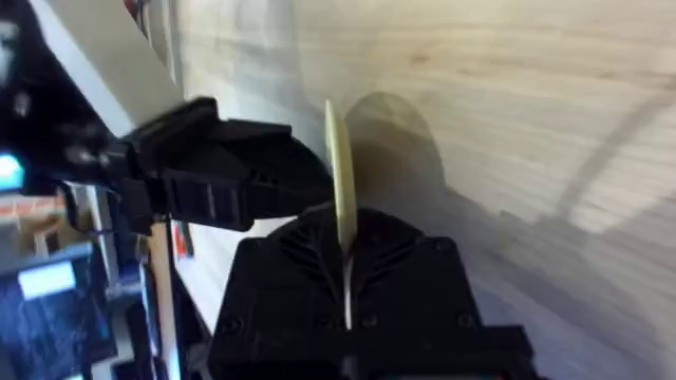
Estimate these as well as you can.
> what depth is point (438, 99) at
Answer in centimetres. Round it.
20 centimetres.
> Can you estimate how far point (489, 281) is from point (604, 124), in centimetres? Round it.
9 centimetres.
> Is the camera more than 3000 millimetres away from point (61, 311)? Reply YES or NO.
NO.
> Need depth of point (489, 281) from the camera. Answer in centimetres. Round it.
19 centimetres.
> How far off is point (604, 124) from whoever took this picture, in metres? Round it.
0.14 metres.
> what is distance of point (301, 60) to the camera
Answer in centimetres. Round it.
30 centimetres.
